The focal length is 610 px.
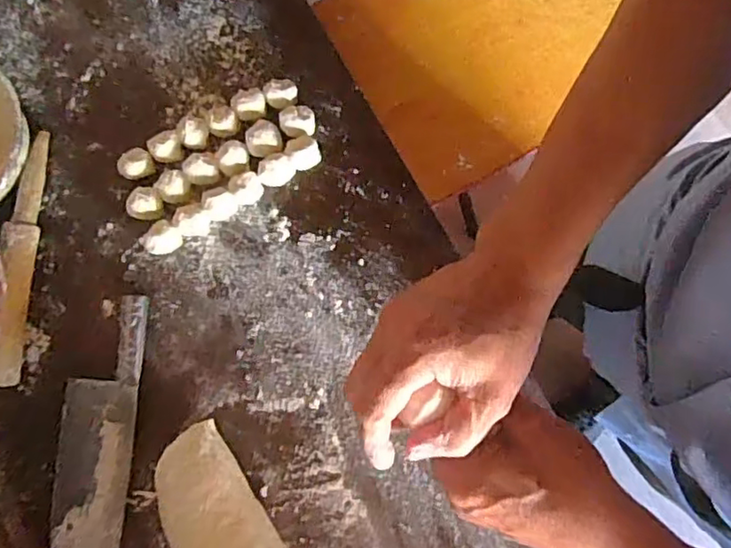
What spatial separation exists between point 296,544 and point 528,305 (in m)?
0.49

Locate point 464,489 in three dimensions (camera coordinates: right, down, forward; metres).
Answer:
(0.052, 0.111, 0.330)

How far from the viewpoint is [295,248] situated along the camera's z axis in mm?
744

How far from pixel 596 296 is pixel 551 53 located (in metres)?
0.61

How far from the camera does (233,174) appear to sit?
0.75 m

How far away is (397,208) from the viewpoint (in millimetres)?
736

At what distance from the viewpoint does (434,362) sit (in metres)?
0.30

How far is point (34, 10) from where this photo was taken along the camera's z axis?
82.4cm

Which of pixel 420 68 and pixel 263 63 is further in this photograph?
pixel 420 68

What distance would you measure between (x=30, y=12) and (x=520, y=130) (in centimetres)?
72.4

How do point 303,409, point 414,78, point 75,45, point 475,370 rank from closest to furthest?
point 475,370 < point 303,409 < point 75,45 < point 414,78

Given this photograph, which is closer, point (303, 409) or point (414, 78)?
point (303, 409)

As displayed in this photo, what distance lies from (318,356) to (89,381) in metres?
0.27

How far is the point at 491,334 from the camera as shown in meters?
0.32

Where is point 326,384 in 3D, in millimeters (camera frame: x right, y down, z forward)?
(-44, 124, 718)

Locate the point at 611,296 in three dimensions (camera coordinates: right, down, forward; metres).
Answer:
(0.188, 0.016, 0.462)

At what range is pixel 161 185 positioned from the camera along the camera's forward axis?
74.2 cm

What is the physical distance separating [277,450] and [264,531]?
3.25 inches

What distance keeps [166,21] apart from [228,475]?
0.58 m

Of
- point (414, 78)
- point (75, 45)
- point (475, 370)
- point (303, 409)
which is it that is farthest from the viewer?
point (414, 78)

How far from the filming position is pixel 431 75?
0.93m

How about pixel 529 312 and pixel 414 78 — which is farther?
pixel 414 78

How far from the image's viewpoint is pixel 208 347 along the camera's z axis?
735 mm
